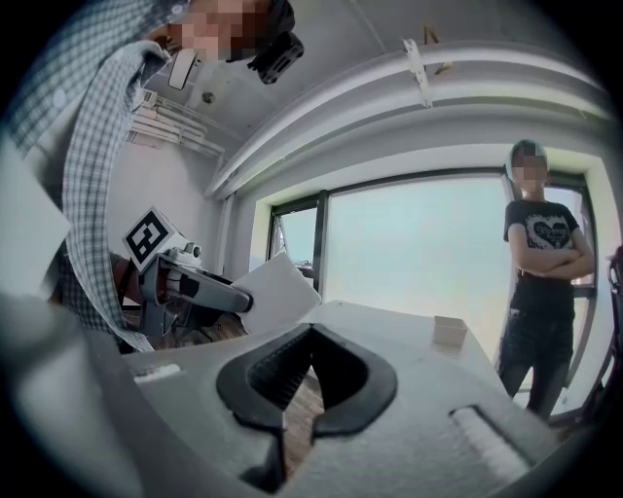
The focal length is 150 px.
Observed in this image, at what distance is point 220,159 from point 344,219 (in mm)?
2246

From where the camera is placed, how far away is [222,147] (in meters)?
1.957

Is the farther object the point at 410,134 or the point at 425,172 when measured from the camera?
the point at 425,172

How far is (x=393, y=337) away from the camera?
484mm

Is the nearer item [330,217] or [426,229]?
[426,229]

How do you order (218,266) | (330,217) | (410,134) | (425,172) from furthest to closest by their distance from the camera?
(218,266)
(330,217)
(425,172)
(410,134)

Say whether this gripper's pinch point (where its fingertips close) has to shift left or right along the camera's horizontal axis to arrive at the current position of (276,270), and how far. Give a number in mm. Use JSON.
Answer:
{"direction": "left", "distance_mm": 42}

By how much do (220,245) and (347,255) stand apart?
1.856 meters

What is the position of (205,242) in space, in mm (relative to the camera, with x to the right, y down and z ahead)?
(-1797, -90, 2158)

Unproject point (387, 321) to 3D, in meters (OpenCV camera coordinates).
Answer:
(0.373, 0.365, 0.641)

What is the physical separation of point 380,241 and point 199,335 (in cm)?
213.7

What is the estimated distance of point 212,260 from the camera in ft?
7.316

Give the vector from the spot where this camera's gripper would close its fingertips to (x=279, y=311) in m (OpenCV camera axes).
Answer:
(-0.036, 0.030, 0.073)

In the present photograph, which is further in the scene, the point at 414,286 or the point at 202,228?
the point at 202,228

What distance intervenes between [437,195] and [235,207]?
8.864 ft

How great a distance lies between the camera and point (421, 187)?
1028mm

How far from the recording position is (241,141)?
2.221 m

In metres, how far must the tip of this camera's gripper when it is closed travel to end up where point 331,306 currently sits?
0.797

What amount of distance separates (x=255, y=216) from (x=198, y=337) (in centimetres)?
164.4

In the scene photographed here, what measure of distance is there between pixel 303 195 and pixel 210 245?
1804 millimetres

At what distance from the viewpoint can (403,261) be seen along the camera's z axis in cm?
107.8

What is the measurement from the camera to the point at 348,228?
142.4 cm

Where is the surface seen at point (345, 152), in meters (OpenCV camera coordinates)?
(0.270, -0.803, 1.091)

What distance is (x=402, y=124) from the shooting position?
31.13 inches

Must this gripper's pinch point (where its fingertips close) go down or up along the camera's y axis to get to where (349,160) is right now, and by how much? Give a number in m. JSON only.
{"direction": "up", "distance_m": 0.759}

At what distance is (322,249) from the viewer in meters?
1.454

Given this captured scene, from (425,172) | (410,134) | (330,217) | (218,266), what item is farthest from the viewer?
(218,266)
